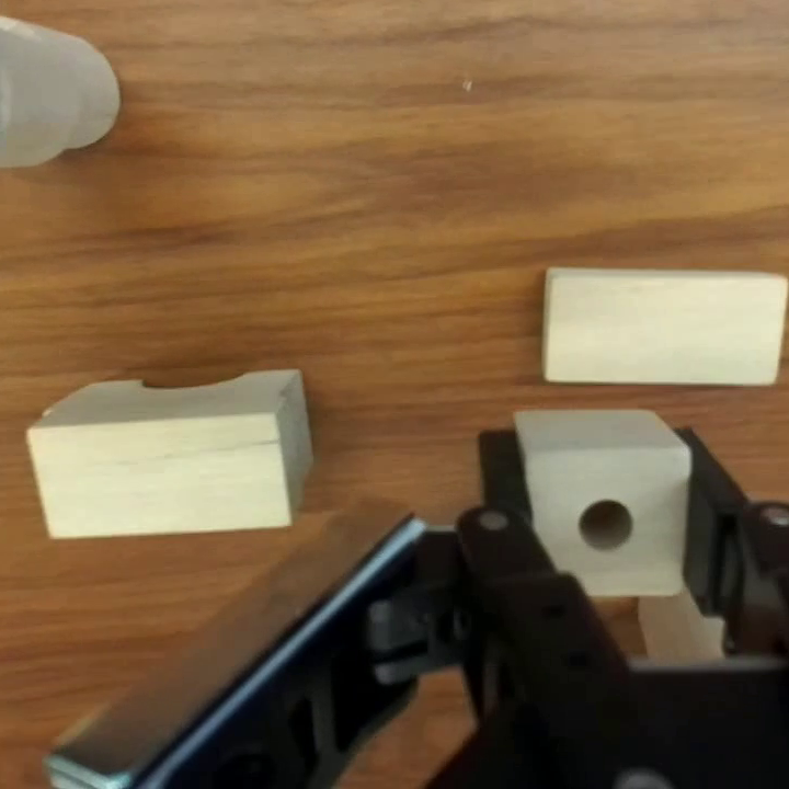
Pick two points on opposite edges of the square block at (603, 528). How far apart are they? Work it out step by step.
Actual size ≈ 3.8 cm
Edges: (602, 411), (604, 595)
Size in pixels = √((604 − 602)² + (595 − 411)²) = 184 px
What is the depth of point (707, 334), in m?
0.20
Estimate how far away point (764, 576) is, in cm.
10.9
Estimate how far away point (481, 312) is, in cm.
22.0
